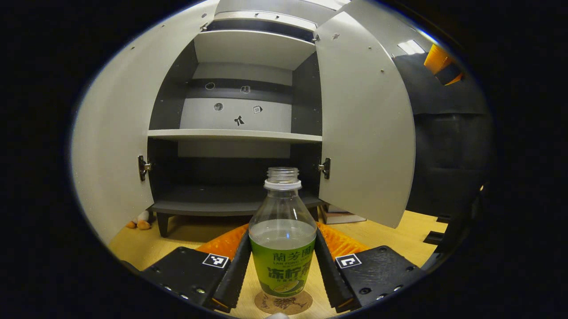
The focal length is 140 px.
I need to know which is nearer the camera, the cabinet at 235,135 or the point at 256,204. cabinet at 235,135
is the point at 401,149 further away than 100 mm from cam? yes
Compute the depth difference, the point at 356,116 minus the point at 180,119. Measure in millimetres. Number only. -162
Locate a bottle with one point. 282,235
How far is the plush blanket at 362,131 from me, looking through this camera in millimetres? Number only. not in this picture
